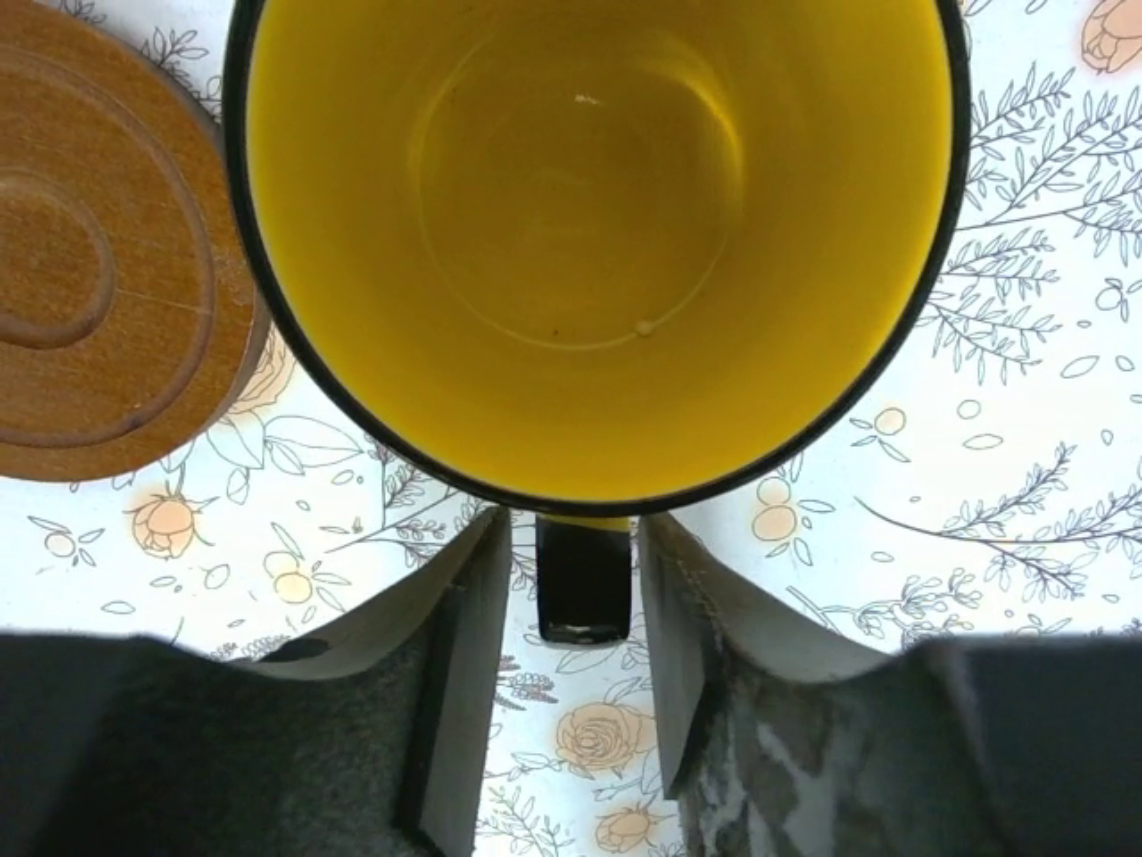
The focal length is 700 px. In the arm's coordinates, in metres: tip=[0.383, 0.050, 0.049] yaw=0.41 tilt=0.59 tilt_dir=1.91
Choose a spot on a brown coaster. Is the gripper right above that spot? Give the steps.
Brown coaster: pixel (132, 313)
Going straight down, the gripper lands at: (574, 523)
Error right in the image ≈ -0.105 m
Error up in the image ≈ 0.042 m
Image right, in the arm's axes = (cos(yaw), sin(yaw)) = (cos(0.41), sin(0.41)) = (0.917, 0.399)
Image up, in the arm's axes = (-sin(yaw), cos(yaw)) = (-0.399, 0.917)
Move = error right × image right + error up × image up = -0.105 × (0.917, 0.399) + 0.042 × (-0.399, 0.917) = (-0.113, -0.003) m
Goal = tip + move = (0.383, 0.050) + (-0.113, -0.003) = (0.270, 0.047) m
Length of the move = √((-0.113)² + (-0.003)²) = 0.113 m
Lined up (within 0.02 m)? 0.113 ≥ 0.02, so no
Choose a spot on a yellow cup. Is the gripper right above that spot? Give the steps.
Yellow cup: pixel (596, 250)
Going straight down, the gripper lands at: (574, 523)
Error right in the image ≈ 0.007 m
Error up in the image ≈ 0.056 m
Image right, in the arm's axes = (cos(yaw), sin(yaw)) = (cos(0.41), sin(0.41)) = (0.917, 0.399)
Image up, in the arm's axes = (-sin(yaw), cos(yaw)) = (-0.399, 0.917)
Move = error right × image right + error up × image up = 0.007 × (0.917, 0.399) + 0.056 × (-0.399, 0.917) = (-0.016, 0.054) m
Goal = tip + move = (0.383, 0.050) + (-0.016, 0.054) = (0.367, 0.104) m
Length of the move = √((-0.016)² + 0.054²) = 0.056 m
Lined up (within 0.02 m)? 0.056 ≥ 0.02, so no
